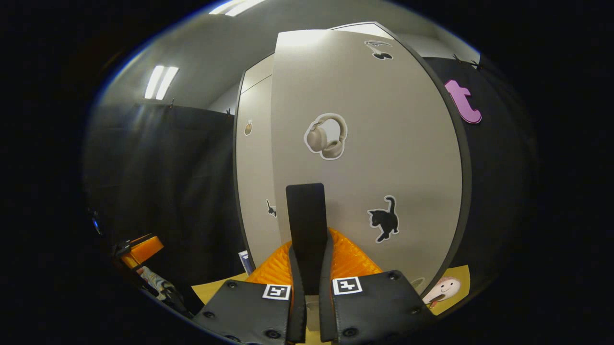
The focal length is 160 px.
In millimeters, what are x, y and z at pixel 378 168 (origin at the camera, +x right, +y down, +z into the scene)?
(69, -8, 140)

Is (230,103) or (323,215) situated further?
(230,103)

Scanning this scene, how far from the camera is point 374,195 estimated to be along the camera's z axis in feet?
0.47

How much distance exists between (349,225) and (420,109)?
0.16m

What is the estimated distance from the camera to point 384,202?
5.43 inches

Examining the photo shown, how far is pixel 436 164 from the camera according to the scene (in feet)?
0.37

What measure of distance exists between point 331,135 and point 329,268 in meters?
0.14

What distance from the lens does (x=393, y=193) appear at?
133mm

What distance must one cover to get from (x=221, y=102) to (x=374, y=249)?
2978 millimetres

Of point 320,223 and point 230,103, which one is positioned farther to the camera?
point 230,103

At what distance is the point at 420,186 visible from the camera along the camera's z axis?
0.12 metres

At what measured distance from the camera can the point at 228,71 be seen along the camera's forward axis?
1.54 m

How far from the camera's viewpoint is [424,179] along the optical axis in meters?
0.12

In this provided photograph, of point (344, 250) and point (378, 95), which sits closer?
point (344, 250)

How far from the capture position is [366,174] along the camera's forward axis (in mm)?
147

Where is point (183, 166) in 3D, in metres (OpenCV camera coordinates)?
(-0.930, -0.077, 0.883)

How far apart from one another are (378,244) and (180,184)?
1245 millimetres

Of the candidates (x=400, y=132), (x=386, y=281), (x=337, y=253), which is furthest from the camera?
(x=400, y=132)

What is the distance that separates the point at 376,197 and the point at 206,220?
3.814ft

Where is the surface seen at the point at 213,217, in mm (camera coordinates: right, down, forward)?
(-688, 345, 935)

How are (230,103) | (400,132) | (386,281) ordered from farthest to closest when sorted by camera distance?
(230,103) > (400,132) > (386,281)

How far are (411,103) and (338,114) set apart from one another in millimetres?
87

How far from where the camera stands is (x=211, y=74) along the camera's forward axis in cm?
140.7
